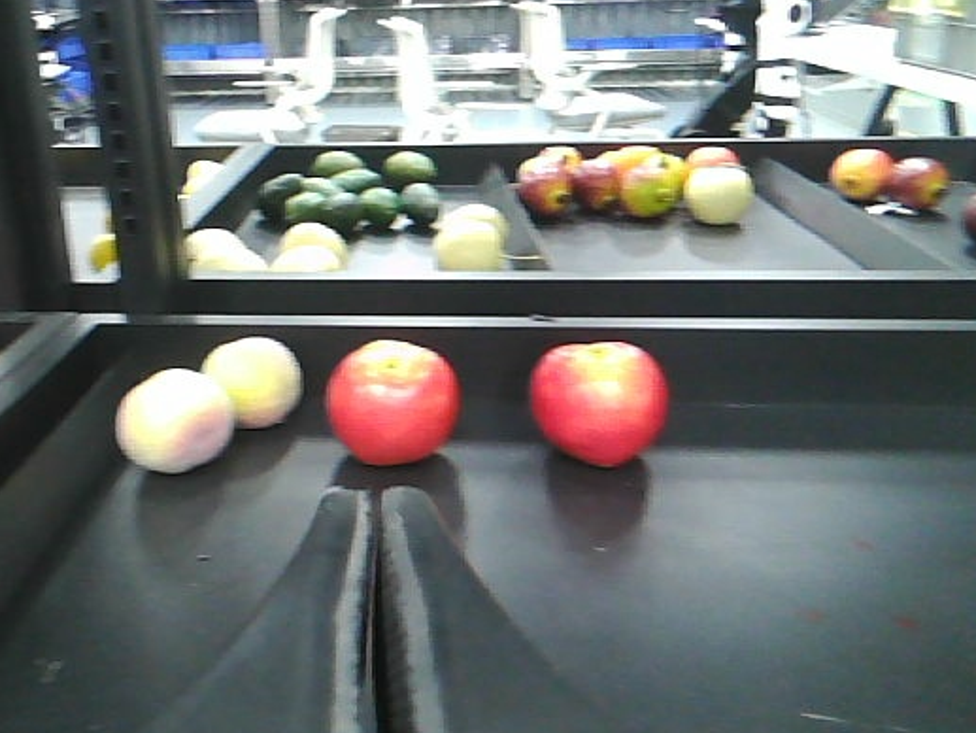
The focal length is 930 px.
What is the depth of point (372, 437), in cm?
67.8
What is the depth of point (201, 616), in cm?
55.7
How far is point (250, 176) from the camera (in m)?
1.410
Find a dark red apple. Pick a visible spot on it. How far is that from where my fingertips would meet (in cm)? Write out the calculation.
Where the fingertips would meet: at (370, 559), depth ≈ 12.0 cm
Dark red apple: at (920, 180), depth ≈ 127.4 cm
Forward = object depth - fingertip depth = 127.4 - 12.0 = 115.4 cm
Right of the fingertips ≈ 74.7 cm
Down from the fingertips ≈ -22.8 cm
Distance = sqrt(forward^2 + right^2 + down^2) = sqrt(115.4^2 + 74.7^2 + (-22.8)^2) = 139.3 cm
